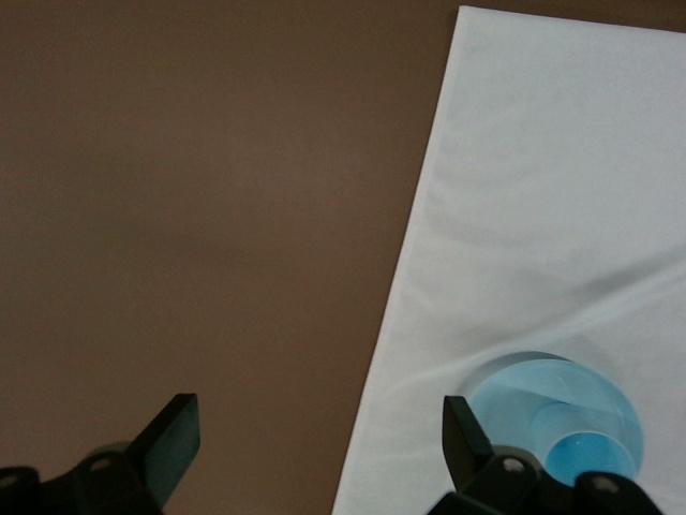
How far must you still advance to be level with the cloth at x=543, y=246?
10.8 in
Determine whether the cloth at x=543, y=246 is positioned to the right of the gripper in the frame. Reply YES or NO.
YES
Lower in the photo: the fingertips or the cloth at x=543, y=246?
the fingertips
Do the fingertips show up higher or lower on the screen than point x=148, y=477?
higher
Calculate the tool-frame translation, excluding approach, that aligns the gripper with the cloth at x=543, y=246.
8.5 in right; 2.2 in up
